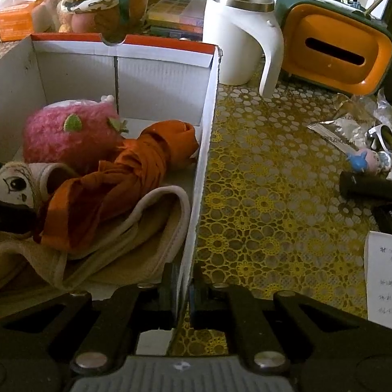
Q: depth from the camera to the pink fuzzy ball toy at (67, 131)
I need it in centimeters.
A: Around 21.5 cm
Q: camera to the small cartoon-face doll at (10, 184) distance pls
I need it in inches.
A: Around 6.8 in
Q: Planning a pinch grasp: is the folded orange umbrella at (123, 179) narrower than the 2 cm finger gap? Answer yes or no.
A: No
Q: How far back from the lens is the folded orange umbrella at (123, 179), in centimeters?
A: Around 21.4 cm
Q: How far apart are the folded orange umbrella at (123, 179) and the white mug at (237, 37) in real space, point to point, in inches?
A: Around 10.0 in
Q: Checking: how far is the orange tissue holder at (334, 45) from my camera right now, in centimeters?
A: Around 36.3 cm
